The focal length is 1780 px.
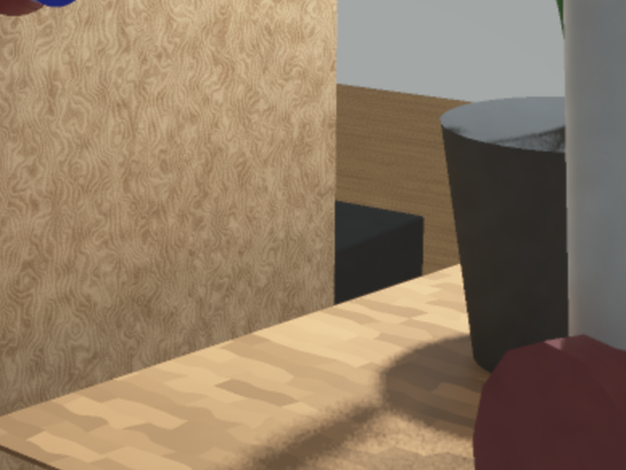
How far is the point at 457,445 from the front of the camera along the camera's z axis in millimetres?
839

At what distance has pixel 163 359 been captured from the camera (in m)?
1.06

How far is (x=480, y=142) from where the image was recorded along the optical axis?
2.895 feet

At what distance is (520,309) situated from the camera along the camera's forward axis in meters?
0.90

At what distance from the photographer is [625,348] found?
35.6 centimetres

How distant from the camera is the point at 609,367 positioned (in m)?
0.35

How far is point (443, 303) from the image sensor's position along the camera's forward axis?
105.3 cm
